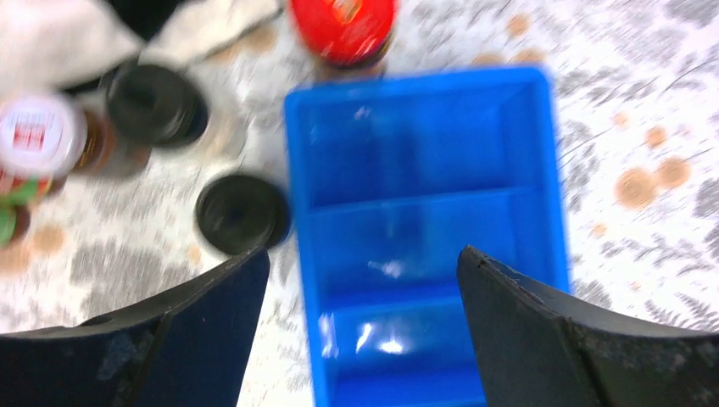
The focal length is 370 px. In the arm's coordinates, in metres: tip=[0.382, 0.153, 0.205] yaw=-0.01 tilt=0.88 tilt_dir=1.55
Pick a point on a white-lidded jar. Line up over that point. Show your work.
White-lidded jar: at (43, 125)
Where the gripper would land: (362, 228)
Offset right in the picture ~ -0.223 m
Offset up in the picture ~ 0.079 m
Picture right, in the arm's axes = (cos(yaw), sin(yaw)) = (cos(-0.01), sin(-0.01)) = (1.000, -0.010)
Picture up, in the arm's axes = (-sin(yaw), cos(yaw)) = (0.010, 1.000)
Move = offset right * picture right + offset up * picture up = -0.223 * (1.000, -0.010) + 0.079 * (0.010, 1.000) = (-0.222, 0.081) m
Goal = tip + move = (0.382, 0.153) + (-0.222, 0.081) = (0.160, 0.234) m
Length of the move = sqrt((-0.222)**2 + 0.081**2) = 0.236 m
Lined up before moving (within 0.02 m)? 0.236 >= 0.02, so no
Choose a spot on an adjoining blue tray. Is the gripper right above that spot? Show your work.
Adjoining blue tray: at (423, 160)
Where the gripper would land: (362, 228)
Offset right in the picture ~ 0.058 m
Offset up in the picture ~ 0.064 m
Picture right, in the arm's axes = (cos(yaw), sin(yaw)) = (cos(-0.01), sin(-0.01)) = (1.000, -0.010)
Picture up, in the arm's axes = (-sin(yaw), cos(yaw)) = (0.010, 1.000)
Move = offset right * picture right + offset up * picture up = 0.058 * (1.000, -0.010) + 0.064 * (0.010, 1.000) = (0.059, 0.063) m
Goal = tip + move = (0.382, 0.153) + (0.059, 0.063) = (0.441, 0.216) m
Length of the move = sqrt(0.059**2 + 0.063**2) = 0.086 m
Lined up (within 0.02 m)? 0.086 >= 0.02, so no
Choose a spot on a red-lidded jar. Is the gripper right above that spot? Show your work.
Red-lidded jar: at (342, 25)
Where the gripper would land: (362, 228)
Offset right in the picture ~ -0.010 m
Offset up in the picture ~ 0.126 m
Picture right, in the arm's axes = (cos(yaw), sin(yaw)) = (cos(-0.01), sin(-0.01)) = (1.000, -0.010)
Picture up, in the arm's axes = (-sin(yaw), cos(yaw)) = (0.010, 1.000)
Move = offset right * picture right + offset up * picture up = -0.010 * (1.000, -0.010) + 0.126 * (0.010, 1.000) = (-0.009, 0.126) m
Goal = tip + move = (0.382, 0.153) + (-0.009, 0.126) = (0.373, 0.279) m
Length of the move = sqrt((-0.009)**2 + 0.126**2) = 0.126 m
Lined up (within 0.02 m)? 0.126 >= 0.02, so no
